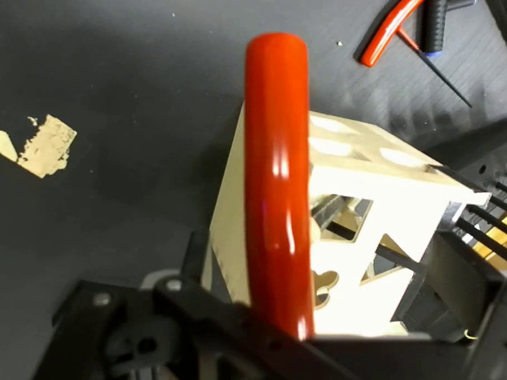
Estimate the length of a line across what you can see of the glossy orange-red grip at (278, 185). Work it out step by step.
Real span ≈ 1.7 cm
Edges: (245, 187), (307, 185)
Span in pixels = √((307 − 245)² + (187 − 185)²) = 62 px
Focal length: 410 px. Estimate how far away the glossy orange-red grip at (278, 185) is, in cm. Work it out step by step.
Depth = focal length × real span ÷ span in pixels = 410 × 1.7 ÷ 62 = 11.2 cm
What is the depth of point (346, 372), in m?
0.075
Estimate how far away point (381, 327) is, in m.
0.328
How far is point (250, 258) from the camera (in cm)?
11.2
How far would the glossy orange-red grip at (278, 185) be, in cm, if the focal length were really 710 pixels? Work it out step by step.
Depth = focal length × real span ÷ span in pixels = 710 × 1.7 ÷ 62 = 19.5 cm
